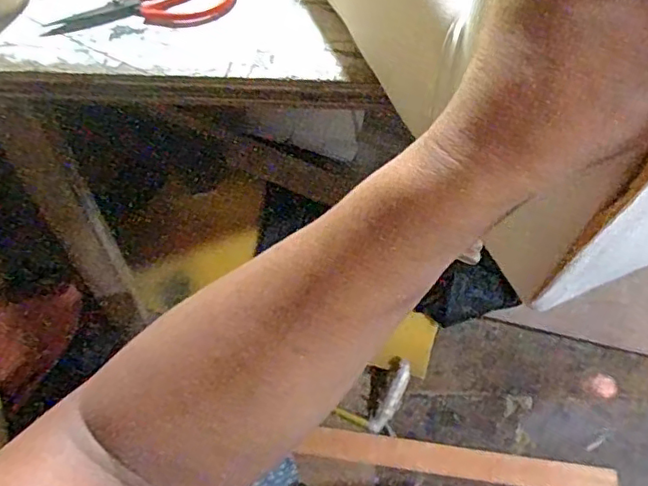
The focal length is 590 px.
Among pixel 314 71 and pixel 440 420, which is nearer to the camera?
pixel 314 71

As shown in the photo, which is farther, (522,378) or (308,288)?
(522,378)

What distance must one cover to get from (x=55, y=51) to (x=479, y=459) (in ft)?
3.03

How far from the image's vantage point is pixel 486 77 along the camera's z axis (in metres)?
0.17

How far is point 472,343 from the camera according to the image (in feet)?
3.77

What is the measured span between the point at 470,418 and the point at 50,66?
89.7 cm

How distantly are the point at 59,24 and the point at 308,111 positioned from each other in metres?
0.28

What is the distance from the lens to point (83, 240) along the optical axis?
87.4cm

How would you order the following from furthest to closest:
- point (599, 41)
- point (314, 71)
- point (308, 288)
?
point (314, 71), point (308, 288), point (599, 41)

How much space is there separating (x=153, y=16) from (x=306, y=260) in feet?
1.57

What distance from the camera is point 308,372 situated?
0.834 ft

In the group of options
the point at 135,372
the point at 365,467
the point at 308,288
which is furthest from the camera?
the point at 365,467

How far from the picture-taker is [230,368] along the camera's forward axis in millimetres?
257

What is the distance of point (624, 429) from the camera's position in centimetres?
105.1

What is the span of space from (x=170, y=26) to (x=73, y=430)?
1.450 ft

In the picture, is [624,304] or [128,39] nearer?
[128,39]

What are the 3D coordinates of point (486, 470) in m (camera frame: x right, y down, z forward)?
(0.283, 0.389, 1.056)

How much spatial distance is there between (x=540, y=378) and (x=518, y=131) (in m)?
1.07

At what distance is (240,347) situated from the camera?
253 mm

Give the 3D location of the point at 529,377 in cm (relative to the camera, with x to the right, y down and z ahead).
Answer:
(39.1, 25.2, 113.2)

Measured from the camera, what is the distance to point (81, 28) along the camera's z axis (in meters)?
0.60

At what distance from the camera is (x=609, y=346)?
3.715 feet

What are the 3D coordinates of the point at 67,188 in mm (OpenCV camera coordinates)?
(-315, -70, 745)
